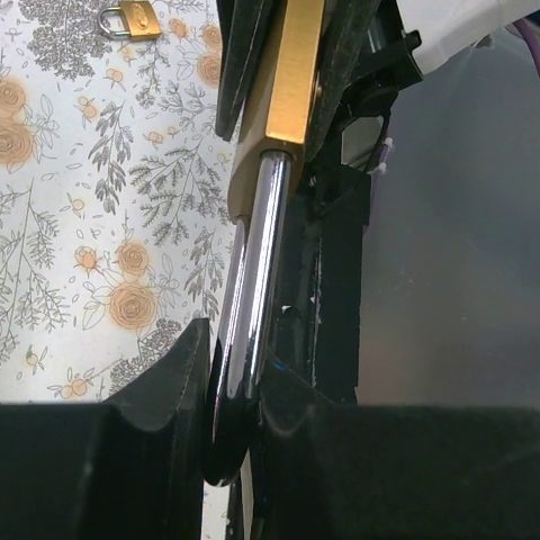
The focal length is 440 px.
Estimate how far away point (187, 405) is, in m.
0.080
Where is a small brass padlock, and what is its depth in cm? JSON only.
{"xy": [141, 25], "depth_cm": 42.0}
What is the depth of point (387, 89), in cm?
38.4
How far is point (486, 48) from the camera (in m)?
0.665
